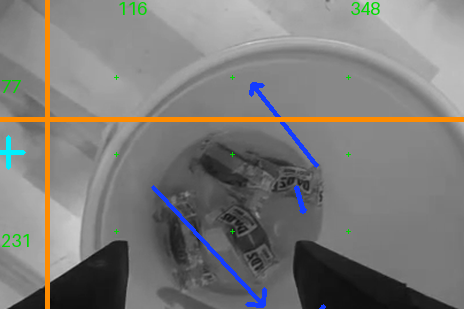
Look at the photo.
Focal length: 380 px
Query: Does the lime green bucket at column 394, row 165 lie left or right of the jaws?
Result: right
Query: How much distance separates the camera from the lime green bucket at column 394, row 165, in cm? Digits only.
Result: 16.0
